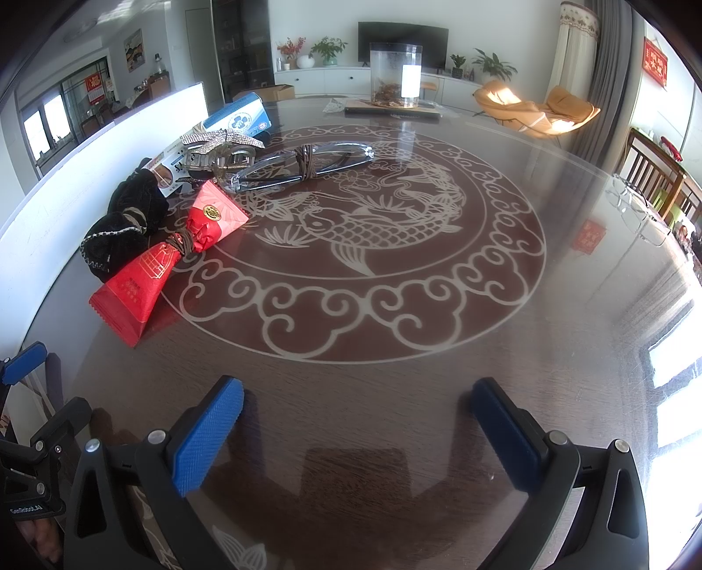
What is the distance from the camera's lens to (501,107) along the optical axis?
1.24m

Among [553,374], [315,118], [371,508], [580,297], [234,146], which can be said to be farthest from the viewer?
[315,118]

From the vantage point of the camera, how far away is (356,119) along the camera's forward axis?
337 millimetres

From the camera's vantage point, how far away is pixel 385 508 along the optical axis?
84mm

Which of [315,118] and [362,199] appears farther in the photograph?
[315,118]

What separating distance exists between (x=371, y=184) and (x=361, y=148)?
0.05m

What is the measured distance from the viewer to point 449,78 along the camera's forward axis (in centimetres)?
174.5

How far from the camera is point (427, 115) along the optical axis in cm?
35.7

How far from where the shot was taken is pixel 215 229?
0.16 metres

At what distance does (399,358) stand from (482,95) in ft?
6.86

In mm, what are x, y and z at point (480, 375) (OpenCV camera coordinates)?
(60, 36, 117)

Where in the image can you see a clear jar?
[397, 75]

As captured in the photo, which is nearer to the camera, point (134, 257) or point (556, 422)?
point (556, 422)

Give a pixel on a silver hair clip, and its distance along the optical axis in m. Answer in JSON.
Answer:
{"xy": [220, 149], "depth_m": 0.182}

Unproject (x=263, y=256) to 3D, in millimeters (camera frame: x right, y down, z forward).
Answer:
(-58, -28, 163)

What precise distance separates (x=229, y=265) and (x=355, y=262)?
81 mm

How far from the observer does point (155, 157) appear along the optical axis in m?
0.18

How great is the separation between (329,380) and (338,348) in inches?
0.65

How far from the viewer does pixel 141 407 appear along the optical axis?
0.10 m
